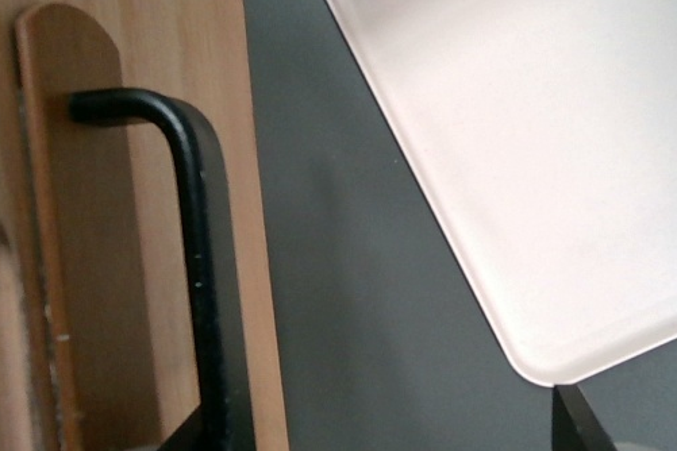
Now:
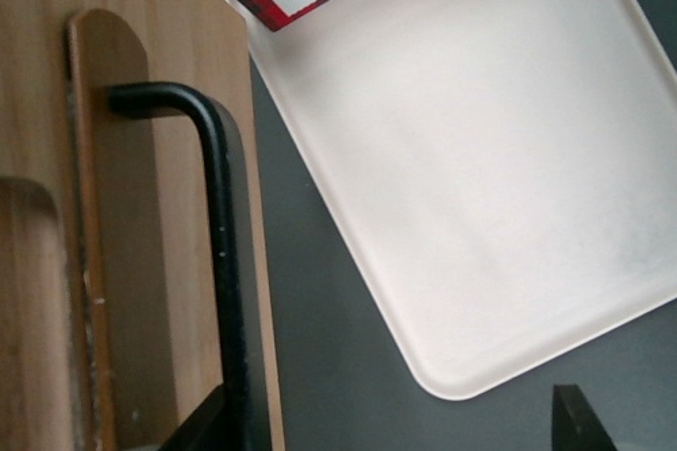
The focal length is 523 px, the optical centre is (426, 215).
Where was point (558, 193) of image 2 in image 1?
[667, 172]
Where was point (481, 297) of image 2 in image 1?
[581, 281]
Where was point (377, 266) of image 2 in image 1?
[470, 247]
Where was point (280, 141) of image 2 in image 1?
[367, 114]
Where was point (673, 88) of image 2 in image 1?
out of view
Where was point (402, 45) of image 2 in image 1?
[500, 10]
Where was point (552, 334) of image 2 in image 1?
[655, 320]
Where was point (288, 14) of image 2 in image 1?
out of view
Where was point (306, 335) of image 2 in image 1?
[394, 317]
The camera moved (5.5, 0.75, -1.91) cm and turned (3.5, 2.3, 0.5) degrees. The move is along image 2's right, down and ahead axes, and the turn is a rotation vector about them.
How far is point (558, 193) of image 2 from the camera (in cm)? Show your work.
Match in image 1: (667, 172)
Lens distortion: small
With the camera's turn undone = (667, 172) rotated by (-3.5, -2.3, -0.5) degrees = (641, 203)
Parallax in x = 641 - 558 = 83 px
Pixels from centre = 641 - 426 = 215 px
Depth = (focal length * move right - pixels from centre * move ahead) / parallax = (523 * 5.5 - 215 * (-1.91)) / 83 = (2876.5 - (-410.65)) / 83 = 3287.15 / 83 = 39.6 cm
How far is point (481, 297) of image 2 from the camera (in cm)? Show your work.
Match in image 1: (581, 281)
Lens distortion: small
With the camera's turn undone = (581, 281) rotated by (-3.5, -2.3, -0.5) degrees = (560, 312)
Parallax in x = 560 - 481 = 79 px
Pixels from centre = 560 - 426 = 134 px
Depth = (focal length * move right - pixels from centre * move ahead) / parallax = (523 * 5.5 - 134 * (-1.91)) / 79 = (2876.5 - (-255.94)) / 79 = 3132.44 / 79 = 39.7 cm
